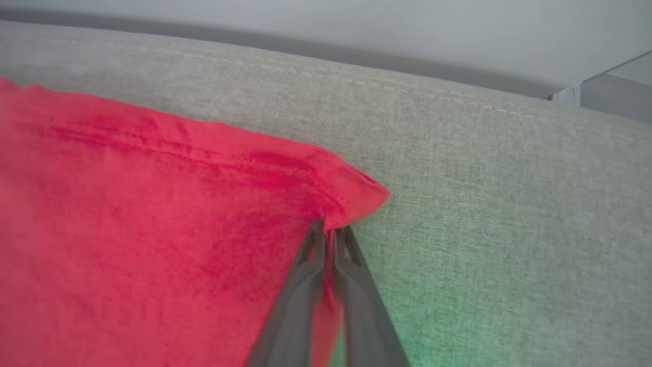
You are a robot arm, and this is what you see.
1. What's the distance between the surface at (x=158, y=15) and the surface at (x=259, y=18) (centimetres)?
8.7 cm
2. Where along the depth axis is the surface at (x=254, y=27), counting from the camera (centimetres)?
20.1 cm
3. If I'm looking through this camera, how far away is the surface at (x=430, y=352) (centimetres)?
11.6 cm
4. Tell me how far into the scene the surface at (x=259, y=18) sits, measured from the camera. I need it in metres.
0.195 m
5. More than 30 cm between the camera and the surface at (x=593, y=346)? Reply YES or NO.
NO
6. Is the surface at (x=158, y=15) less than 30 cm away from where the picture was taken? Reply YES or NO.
YES
